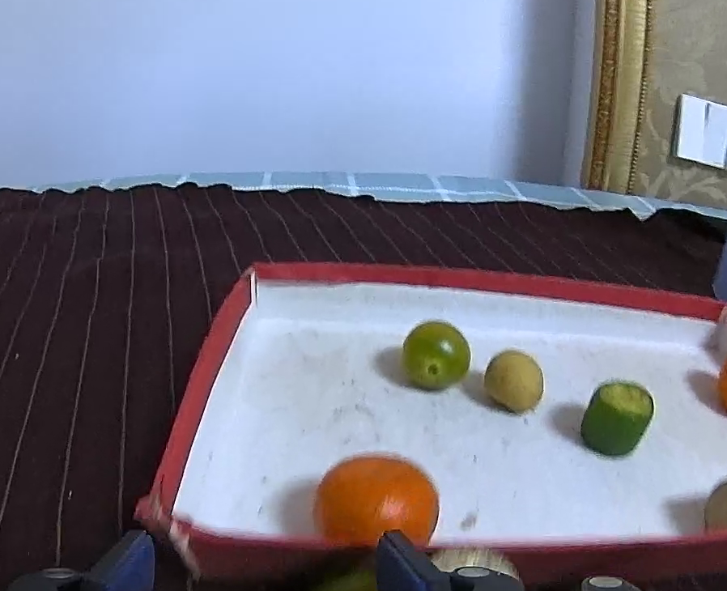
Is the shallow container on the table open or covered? Open
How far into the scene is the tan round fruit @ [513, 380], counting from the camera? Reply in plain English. The tan round fruit @ [513, 380] appears at a camera distance of 27.6 cm.
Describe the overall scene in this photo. A white tray with a red rim sits on a dark striped cloth, holding an orange fruit, a green round fruit, a small tan round item and a cut green piece. Behind it are a pale blue checked cloth and a plain light wall, with a gold frame and patterned wallpaper on the right. Dark gripper parts show along the bottom edge.
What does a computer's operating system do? It manages the computer's hardware and lets other programs run.
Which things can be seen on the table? A tray, an orange fruit, a green round fruit, a tan round item, a cut green piece and a dark striped cloth
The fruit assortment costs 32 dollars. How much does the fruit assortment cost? 32 dollars
